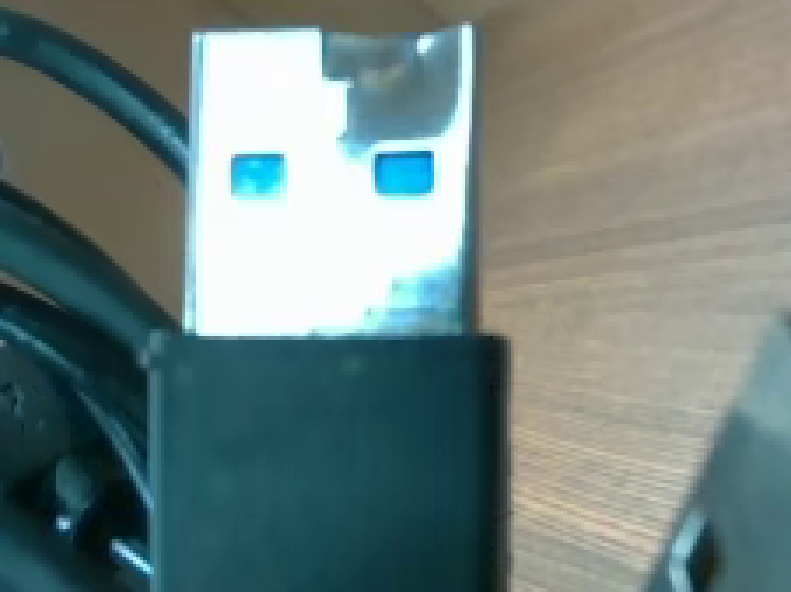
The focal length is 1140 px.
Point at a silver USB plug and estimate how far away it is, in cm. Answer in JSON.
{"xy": [334, 113], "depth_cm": 8.7}
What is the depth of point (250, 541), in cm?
8.4
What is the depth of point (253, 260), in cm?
8.6
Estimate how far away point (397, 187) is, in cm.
8.7
